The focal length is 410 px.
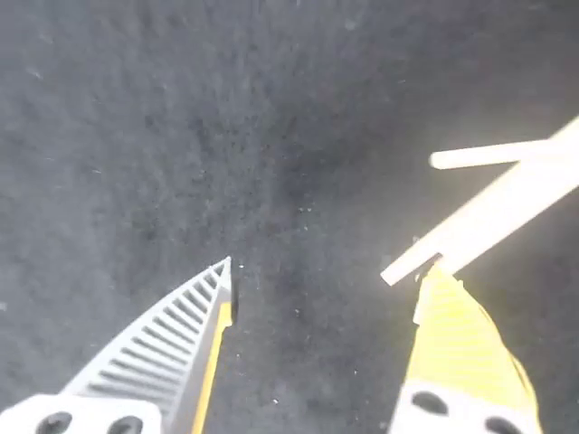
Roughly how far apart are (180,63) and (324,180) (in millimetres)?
72

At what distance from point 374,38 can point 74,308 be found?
0.168 metres

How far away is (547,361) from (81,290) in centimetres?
21.3

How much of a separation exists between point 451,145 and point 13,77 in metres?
0.176

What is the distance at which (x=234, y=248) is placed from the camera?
0.567 feet

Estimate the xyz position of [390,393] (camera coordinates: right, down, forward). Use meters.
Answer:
(0.047, 0.083, 0.191)

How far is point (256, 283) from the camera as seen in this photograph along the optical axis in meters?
0.176

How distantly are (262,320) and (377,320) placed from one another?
0.167 ft

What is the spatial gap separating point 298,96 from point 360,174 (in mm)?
40

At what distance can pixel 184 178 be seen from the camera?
16.8cm

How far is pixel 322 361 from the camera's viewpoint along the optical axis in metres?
0.186

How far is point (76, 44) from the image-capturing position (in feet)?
0.516

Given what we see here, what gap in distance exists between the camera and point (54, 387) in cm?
19.0

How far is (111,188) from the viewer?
17.1 cm

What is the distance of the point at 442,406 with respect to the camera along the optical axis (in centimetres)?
7.4

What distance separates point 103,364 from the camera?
0.084 metres

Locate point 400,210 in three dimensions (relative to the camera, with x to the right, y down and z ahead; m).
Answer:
(0.047, -0.002, 0.172)

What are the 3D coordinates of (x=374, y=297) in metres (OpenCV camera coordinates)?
(0.037, 0.036, 0.179)
